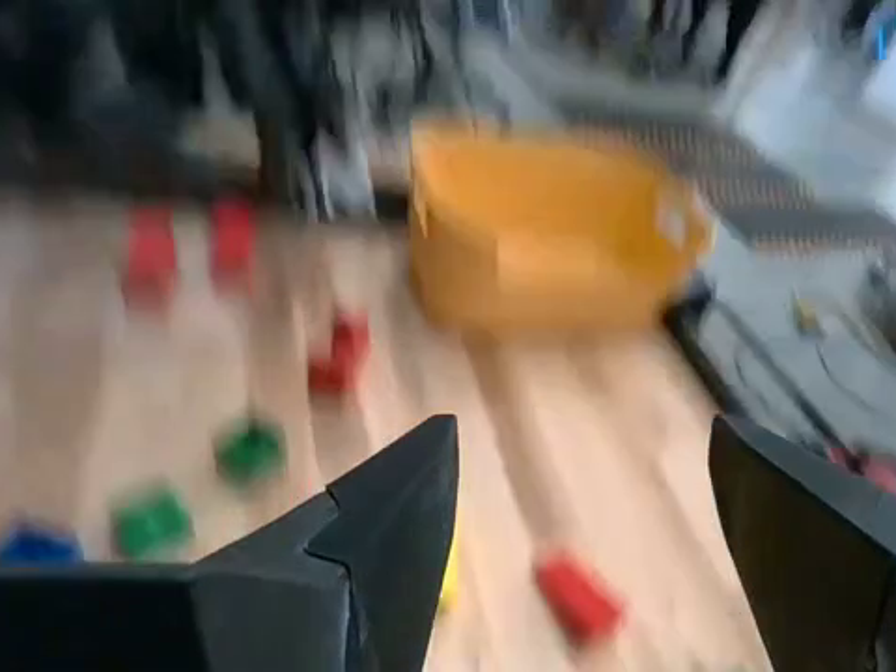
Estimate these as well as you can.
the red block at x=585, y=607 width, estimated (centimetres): 3.2
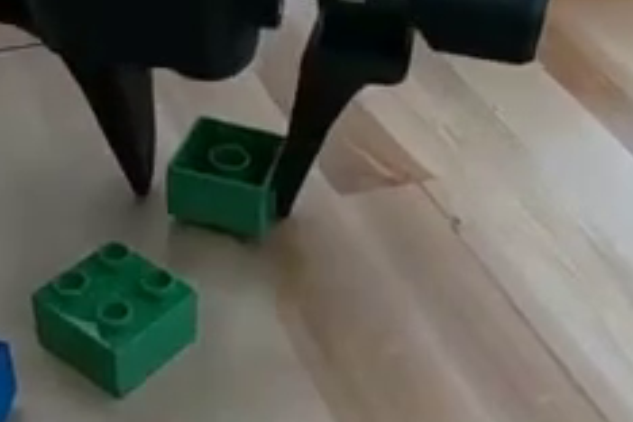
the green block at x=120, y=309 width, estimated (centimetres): 3.6
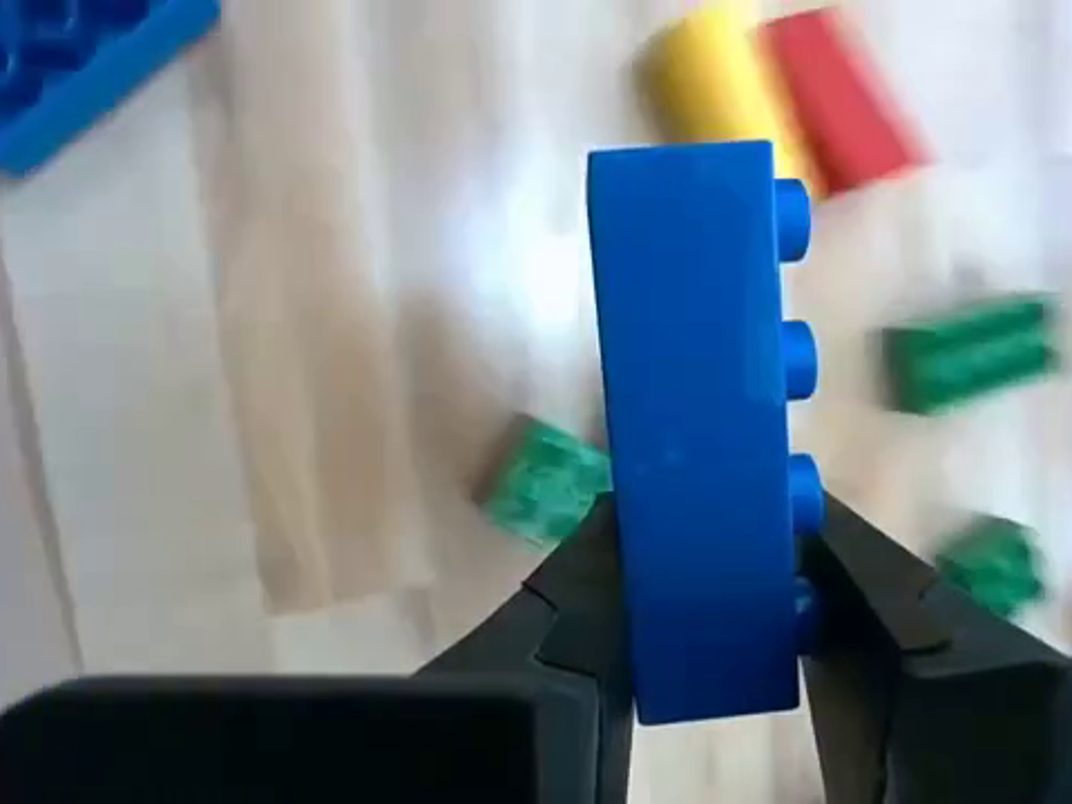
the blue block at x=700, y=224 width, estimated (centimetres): 1.9
